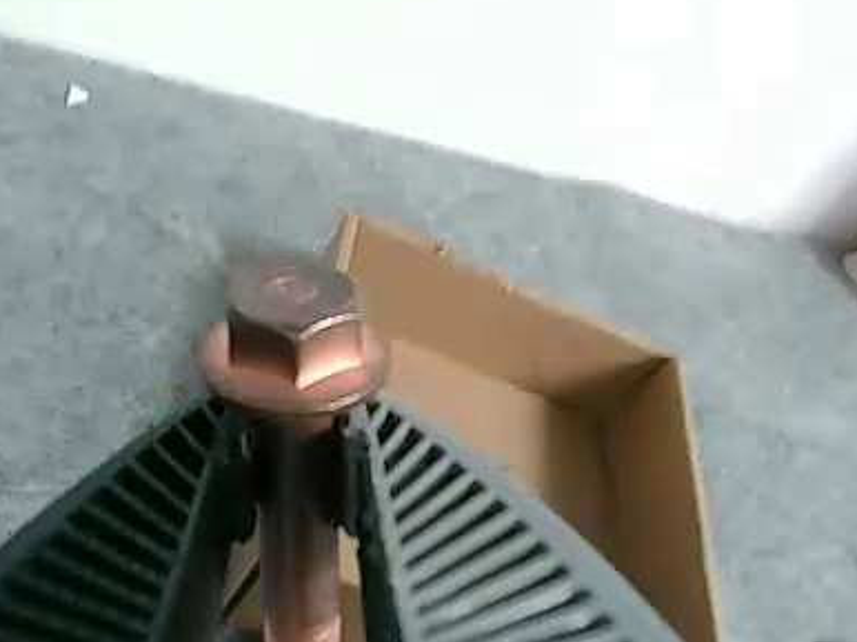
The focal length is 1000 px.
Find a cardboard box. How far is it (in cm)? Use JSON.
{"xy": [545, 389], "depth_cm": 43.5}
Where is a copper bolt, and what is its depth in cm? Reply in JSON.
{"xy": [294, 356], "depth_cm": 11.4}
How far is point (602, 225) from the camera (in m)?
0.56
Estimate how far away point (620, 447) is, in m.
0.42
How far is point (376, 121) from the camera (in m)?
0.54
